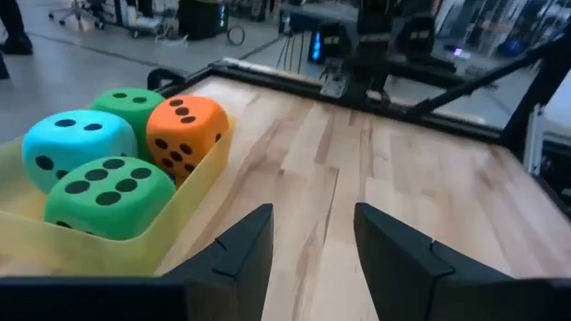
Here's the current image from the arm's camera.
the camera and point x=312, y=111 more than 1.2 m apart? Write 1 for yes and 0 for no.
0

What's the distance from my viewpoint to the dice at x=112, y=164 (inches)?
about 10.6 in

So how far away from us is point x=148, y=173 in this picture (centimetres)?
about 26.8 cm

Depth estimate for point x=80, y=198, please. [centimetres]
about 22.9 cm

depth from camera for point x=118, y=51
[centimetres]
about 359.7 cm

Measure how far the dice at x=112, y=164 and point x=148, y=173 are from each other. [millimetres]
about 34 mm

